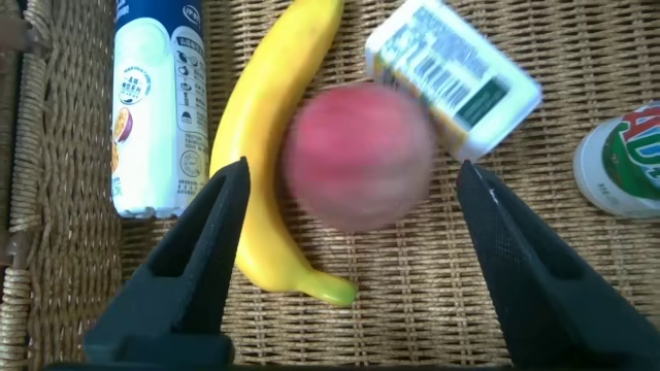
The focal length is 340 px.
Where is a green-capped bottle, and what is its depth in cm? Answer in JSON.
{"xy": [624, 160], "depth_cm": 14.3}
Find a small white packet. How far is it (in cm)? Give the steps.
Position in the image: (453, 76)
Edge pixels: (424, 101), (484, 38)
Size in the image = sqrt((484 - 424)^2 + (101 - 38)^2) = 87 px
True size: about 4.1 cm
Distance from the camera = focal length * true size / size in the image = 340 * 4.1 / 87 = 16.0 cm
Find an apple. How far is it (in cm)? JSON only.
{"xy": [360, 155], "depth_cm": 13.3}
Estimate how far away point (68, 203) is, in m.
0.180
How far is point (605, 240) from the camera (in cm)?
17.8
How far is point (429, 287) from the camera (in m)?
0.189
